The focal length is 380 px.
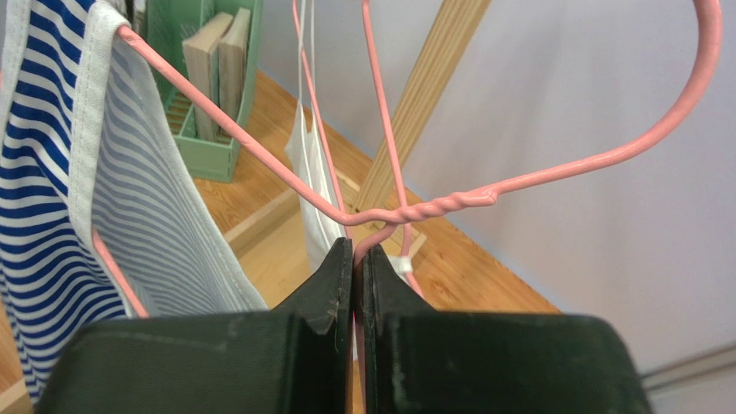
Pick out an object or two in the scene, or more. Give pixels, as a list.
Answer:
- pink hanger [450,204]

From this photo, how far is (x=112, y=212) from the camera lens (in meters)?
0.17

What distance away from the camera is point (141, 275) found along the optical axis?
18.7cm

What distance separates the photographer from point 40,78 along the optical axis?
136 millimetres

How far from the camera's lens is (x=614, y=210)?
598mm

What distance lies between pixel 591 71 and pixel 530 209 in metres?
0.25

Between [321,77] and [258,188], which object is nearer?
[258,188]

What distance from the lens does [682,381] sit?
0.64 m

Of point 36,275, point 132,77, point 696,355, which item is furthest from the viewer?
point 696,355

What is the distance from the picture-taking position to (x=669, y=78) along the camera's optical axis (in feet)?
1.58

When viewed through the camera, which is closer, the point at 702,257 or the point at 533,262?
the point at 702,257

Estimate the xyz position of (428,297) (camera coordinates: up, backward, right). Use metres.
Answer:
(-0.158, -0.663, 0.105)

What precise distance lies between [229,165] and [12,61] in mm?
531

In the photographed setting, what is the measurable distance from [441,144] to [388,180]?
0.18 m

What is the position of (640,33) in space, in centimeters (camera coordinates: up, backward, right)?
(21.9, -47.4, 34.3)

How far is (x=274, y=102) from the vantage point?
86.1cm

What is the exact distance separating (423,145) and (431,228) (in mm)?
168

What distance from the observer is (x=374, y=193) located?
644 millimetres
